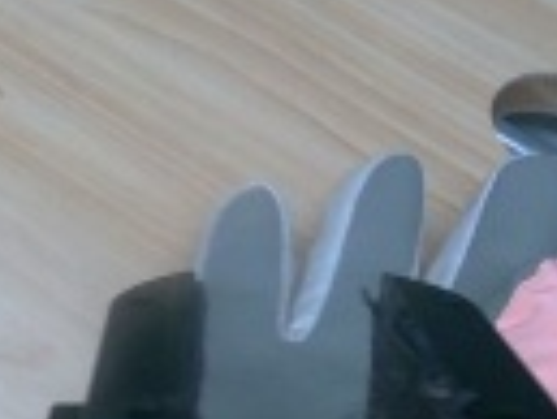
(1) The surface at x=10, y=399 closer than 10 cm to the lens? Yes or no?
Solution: No
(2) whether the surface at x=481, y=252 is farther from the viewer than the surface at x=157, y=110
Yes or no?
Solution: No
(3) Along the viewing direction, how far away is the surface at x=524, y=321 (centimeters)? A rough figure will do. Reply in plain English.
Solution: From the lens, the surface at x=524, y=321 is about 22 cm away.
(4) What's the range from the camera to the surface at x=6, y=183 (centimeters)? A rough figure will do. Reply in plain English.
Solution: The camera sees the surface at x=6, y=183 at a depth of 26 cm.
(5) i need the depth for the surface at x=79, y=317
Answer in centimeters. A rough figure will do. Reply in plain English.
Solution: The estimated depth of the surface at x=79, y=317 from the camera is 23 cm.
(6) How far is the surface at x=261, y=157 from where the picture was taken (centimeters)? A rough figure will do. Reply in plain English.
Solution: The scene depth at the surface at x=261, y=157 is 28 cm.
